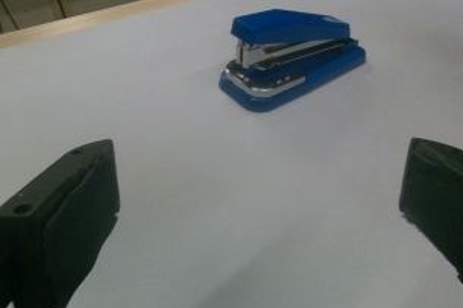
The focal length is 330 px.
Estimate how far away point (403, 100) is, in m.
0.26
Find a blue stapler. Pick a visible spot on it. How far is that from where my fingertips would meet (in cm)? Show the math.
Where the fingertips would meet: pixel (252, 155), depth ≈ 11.4 cm
Blue stapler: pixel (296, 49), depth ≈ 26.4 cm
Forward = object depth - fingertip depth = 26.4 - 11.4 = 15.0 cm
Right of the fingertips ≈ 4.8 cm
Down from the fingertips ≈ -7.5 cm
Straight-line distance = √(forward² + right² + down²) = √(15.0² + 4.8² + (-7.5)²) = 17.4 cm
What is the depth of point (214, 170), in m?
0.20
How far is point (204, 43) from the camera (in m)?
0.33
